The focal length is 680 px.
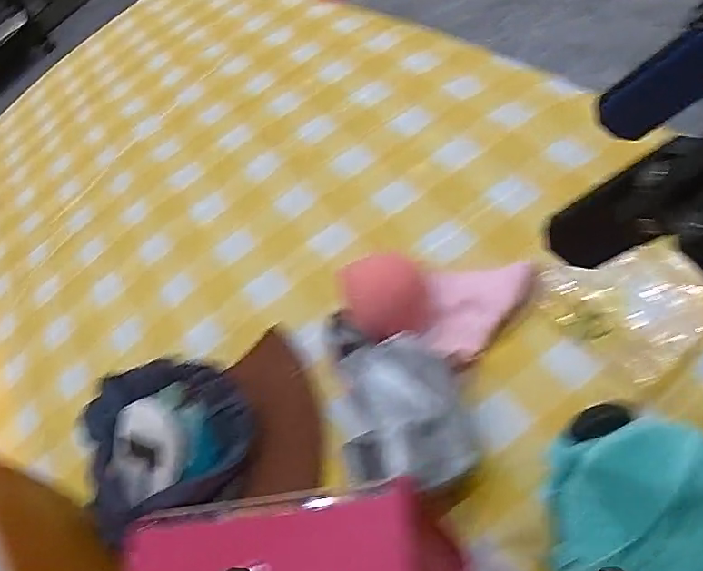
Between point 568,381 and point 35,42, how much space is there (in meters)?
2.493

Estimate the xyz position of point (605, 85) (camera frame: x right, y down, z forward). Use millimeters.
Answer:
(425, -362, 1091)

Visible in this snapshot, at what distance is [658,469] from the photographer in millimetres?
265

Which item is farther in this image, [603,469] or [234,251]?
[234,251]

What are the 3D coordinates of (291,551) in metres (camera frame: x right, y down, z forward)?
(-0.023, 0.094, 0.229)

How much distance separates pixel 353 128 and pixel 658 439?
1.212 feet

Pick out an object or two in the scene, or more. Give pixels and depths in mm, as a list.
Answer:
- teal cloth [656, 520]: 251 mm

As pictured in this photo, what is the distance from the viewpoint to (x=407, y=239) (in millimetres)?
459

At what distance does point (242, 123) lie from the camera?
62.3 cm

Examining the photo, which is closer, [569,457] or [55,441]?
[569,457]

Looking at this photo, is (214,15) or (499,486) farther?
(214,15)

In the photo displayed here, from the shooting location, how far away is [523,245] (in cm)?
42.1

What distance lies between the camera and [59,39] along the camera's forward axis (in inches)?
90.26

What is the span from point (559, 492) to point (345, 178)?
307 mm

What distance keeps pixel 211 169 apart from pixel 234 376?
0.234 metres

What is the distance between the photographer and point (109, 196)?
2.104ft

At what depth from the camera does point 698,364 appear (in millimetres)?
331

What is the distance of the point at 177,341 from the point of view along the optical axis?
48.2 cm
